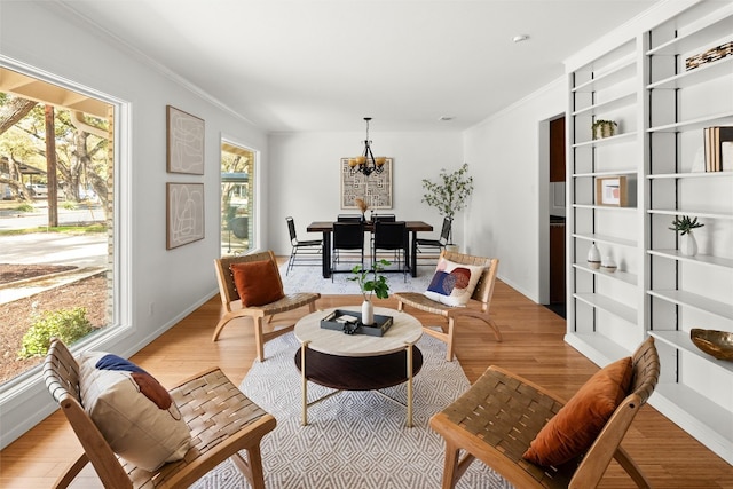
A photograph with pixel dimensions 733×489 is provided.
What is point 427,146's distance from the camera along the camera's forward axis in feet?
26.8

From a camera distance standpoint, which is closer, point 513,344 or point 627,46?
point 627,46

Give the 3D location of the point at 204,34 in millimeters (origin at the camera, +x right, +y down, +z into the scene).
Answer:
(-1213, -1569, 3029)

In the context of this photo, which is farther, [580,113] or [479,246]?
[479,246]

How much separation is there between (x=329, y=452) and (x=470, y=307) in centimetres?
189

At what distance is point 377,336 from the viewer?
2547 mm

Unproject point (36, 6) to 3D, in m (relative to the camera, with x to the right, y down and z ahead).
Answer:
(-1.91, -1.38, 2.34)

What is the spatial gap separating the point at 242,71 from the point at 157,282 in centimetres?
218

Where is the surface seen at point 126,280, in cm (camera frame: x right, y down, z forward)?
(-199, 29, 335)

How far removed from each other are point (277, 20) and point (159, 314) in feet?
9.13

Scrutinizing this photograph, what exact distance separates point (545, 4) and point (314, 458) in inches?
118

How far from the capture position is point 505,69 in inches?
154

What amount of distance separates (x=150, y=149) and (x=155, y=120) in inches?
11.3

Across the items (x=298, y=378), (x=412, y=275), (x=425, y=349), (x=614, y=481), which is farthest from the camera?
(x=412, y=275)

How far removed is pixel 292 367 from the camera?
3.10m

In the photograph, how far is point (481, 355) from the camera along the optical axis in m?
3.31

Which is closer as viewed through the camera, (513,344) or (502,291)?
(513,344)

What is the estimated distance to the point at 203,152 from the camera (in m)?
4.72

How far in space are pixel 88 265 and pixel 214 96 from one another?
8.83 ft

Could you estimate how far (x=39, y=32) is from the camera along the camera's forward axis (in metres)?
2.36

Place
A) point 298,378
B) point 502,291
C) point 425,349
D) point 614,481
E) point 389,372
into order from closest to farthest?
1. point 614,481
2. point 389,372
3. point 298,378
4. point 425,349
5. point 502,291

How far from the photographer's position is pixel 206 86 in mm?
4449

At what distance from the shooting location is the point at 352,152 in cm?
823
